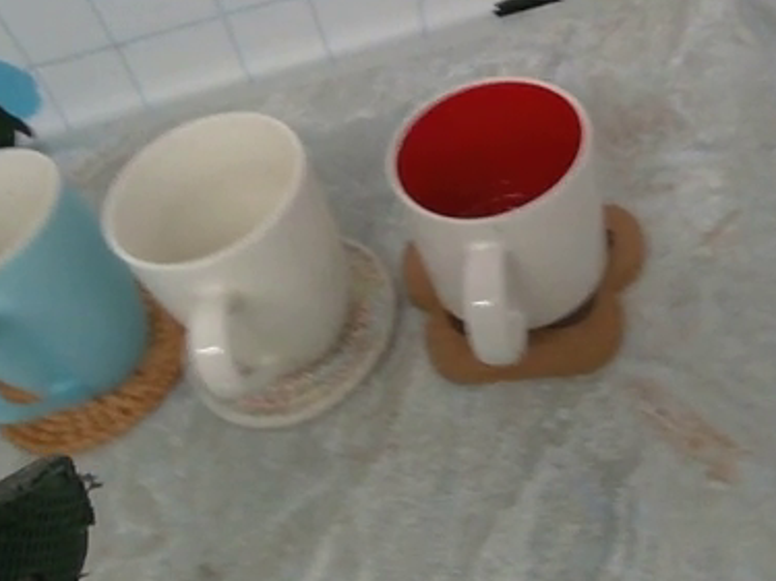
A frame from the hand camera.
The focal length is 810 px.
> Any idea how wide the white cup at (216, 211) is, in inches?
Maybe 2.9 inches.
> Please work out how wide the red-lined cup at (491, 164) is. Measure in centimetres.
Just about 7.7 centimetres.
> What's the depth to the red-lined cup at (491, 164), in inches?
15.0 inches from the camera.
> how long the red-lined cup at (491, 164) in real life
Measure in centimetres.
I'd say 11.0 centimetres.
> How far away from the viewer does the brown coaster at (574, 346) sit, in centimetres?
35.2 centimetres from the camera.
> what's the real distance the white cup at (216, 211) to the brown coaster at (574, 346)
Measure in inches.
roughly 6.7 inches
